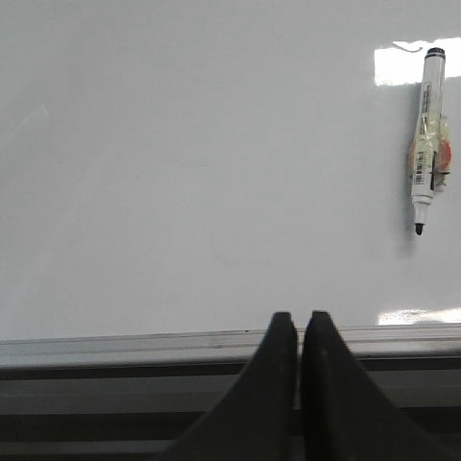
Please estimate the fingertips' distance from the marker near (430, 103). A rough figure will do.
10 inches

